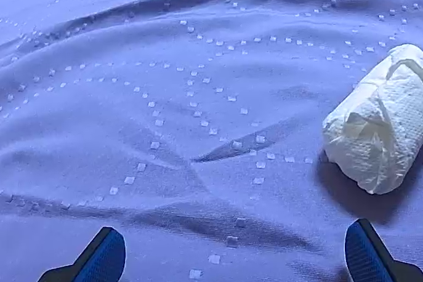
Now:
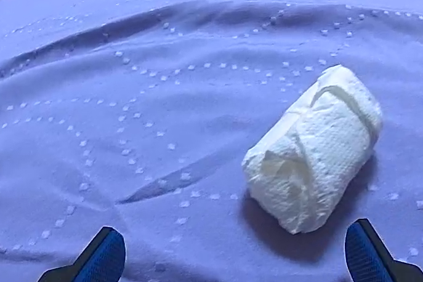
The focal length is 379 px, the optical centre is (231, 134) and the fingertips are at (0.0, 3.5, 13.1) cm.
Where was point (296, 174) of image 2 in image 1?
[378, 137]
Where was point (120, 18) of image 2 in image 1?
out of view
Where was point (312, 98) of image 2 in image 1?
[387, 70]
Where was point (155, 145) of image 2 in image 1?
[227, 109]
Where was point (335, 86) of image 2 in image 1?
[410, 60]
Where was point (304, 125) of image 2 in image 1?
[386, 92]
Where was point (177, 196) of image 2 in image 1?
[252, 157]
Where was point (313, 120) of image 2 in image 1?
[393, 88]
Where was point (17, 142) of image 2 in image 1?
[78, 101]
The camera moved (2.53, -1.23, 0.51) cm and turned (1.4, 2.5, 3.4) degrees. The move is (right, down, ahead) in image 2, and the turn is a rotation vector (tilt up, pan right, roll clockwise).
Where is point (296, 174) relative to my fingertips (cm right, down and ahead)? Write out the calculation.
Match in image 1: (378, 137)
Lens distortion: too large to triangulate
Estimated depth ≈ 12.5 cm
Right of the camera = (x - centre x) × depth / focal length = (296 - 231) × 12.5 / 379 = 2.1 cm
Down from the camera = (y - centre y) × depth / focal length = (174 - 134) × 12.5 / 379 = 1.3 cm
From the fingertips = (right, down, depth) - fingertips = (2.1, 1.3, 12.5) - (0.0, 3.5, 13.1) = (2.1, -2.2, -0.6) cm
Would closing now pinch that exact spot? no
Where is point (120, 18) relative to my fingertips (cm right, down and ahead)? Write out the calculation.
Match in image 1: out of view, so can't triangulate
Estimated depth ≈ 24.6 cm
Right of the camera ≈ -7.7 cm
Down from the camera ≈ -8.1 cm
From the fingertips = (right, down, depth) - fingertips = (-7.7, -8.1, 24.6) - (0.0, 3.5, 13.1) = (-7.7, -11.6, 11.5) cm
Would closing now pinch that exact spot? no
